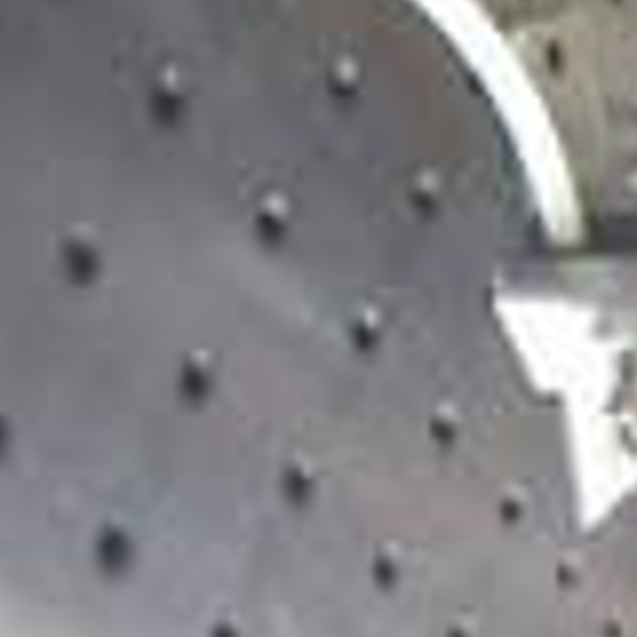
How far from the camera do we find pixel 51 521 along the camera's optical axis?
12.2cm

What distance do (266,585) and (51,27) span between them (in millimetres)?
77

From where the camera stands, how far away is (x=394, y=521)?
15.8 cm

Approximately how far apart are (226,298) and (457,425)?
55mm

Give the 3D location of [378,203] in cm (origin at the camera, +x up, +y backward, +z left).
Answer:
(1.6, -15.6, -1.1)

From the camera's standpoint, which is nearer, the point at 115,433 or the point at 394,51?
the point at 115,433

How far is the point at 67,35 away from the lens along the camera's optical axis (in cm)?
12.3

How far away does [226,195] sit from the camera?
13.8cm

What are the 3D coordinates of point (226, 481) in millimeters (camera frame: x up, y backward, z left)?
(-20, -139, 15)

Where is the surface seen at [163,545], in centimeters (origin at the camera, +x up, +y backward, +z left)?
(-2.7, -13.3, 2.5)

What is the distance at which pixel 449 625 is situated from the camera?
16.7cm

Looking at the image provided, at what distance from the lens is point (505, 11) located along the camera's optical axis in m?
0.174

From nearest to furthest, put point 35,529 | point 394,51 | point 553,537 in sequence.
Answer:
point 35,529 → point 394,51 → point 553,537

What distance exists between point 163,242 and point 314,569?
5.1cm

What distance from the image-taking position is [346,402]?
0.498ft

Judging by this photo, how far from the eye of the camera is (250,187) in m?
0.141

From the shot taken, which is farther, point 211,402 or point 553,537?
point 553,537

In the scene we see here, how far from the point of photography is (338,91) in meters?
0.151

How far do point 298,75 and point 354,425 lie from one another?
0.048 meters

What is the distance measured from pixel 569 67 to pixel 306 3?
6.8 centimetres

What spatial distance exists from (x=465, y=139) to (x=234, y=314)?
0.191ft

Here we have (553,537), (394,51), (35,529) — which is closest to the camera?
(35,529)
